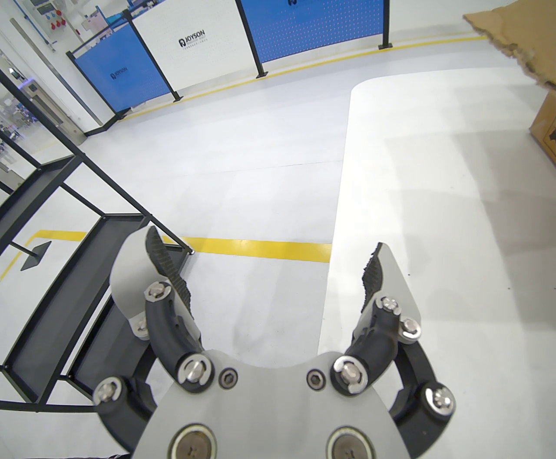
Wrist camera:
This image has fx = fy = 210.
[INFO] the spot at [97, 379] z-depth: 84.1 centimetres.
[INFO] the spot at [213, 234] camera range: 120.8 centimetres.
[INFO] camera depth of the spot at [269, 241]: 107.8 centimetres.
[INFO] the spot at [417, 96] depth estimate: 37.1 centimetres.
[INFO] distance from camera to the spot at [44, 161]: 302.5 centimetres.
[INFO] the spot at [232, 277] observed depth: 101.9 centimetres.
